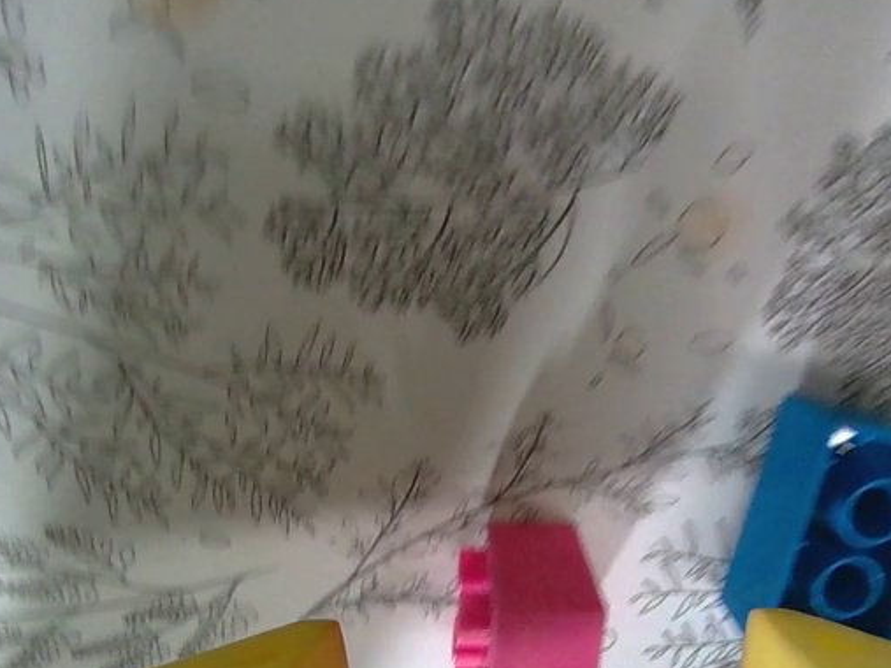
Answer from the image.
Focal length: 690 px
Viewed from the camera, which direction does the pink brick at (535, 635) move if it trades places with the blue brick at (856, 538): left or right?
Right
If I want to set a napkin beside the blue brick at (856, 538) on the side facing the pink brick at (535, 635), which side of the blue brick at (856, 538) is that in the image, left or right?
Left
